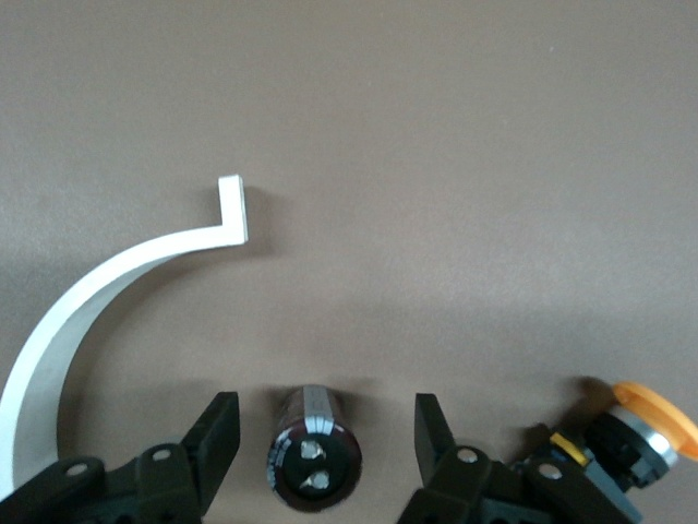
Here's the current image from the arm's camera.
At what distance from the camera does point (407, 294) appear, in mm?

From the viewpoint of this photo, point (407, 294) is 184mm away.

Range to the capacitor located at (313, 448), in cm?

The distance between the lens and the capacitor located at (313, 448) is 12.7cm.

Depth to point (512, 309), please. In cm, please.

The range from the camera to point (512, 309) is 19.0cm.

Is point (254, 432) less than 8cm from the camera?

nope

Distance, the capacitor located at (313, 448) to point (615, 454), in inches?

The straight-line distance between the capacitor located at (313, 448) and point (615, 454) is 4.9in.

